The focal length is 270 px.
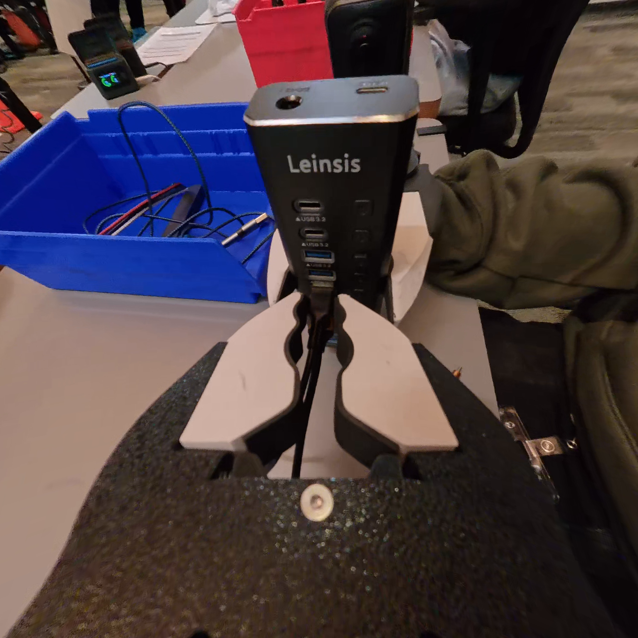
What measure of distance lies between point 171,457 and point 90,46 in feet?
2.785

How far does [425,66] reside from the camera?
0.502 meters

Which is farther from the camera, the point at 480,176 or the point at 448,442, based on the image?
the point at 480,176

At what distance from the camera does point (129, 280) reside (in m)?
0.273

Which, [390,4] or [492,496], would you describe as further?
[390,4]

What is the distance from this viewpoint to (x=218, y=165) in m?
0.357

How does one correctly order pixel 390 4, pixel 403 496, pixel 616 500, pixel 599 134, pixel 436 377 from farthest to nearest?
1. pixel 599 134
2. pixel 616 500
3. pixel 390 4
4. pixel 436 377
5. pixel 403 496

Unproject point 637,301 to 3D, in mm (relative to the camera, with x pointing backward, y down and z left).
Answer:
(-236, -15, -281)

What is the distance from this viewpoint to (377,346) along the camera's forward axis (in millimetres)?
92

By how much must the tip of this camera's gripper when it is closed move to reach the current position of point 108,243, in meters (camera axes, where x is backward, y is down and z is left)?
(-0.067, -0.049, 0.165)

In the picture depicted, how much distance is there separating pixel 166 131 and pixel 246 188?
0.109 m

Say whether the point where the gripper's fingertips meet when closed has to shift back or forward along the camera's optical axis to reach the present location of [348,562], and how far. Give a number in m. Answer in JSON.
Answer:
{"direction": "back", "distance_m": 0.101}

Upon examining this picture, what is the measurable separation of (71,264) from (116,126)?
0.680ft

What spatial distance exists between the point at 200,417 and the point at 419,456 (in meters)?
0.054

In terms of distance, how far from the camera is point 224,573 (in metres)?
0.041

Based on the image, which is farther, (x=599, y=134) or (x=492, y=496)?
(x=599, y=134)

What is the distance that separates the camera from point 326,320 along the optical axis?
0.458 ft

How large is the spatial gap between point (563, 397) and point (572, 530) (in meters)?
0.101

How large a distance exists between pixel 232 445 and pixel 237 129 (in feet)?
1.217

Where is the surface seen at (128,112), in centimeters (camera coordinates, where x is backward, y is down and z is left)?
(-32.2, -24.8, 22.9)

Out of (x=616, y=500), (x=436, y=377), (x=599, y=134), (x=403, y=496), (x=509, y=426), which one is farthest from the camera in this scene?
(x=599, y=134)

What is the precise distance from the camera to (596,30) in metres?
2.231

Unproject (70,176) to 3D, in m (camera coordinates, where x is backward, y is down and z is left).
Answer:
(-0.341, -0.182, 0.316)

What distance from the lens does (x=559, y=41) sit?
62.5 centimetres

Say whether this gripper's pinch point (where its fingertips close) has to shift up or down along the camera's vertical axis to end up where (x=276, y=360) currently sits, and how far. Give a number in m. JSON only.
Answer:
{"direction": "down", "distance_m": 0.024}

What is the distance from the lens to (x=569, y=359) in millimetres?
250

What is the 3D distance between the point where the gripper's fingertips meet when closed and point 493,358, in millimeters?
221
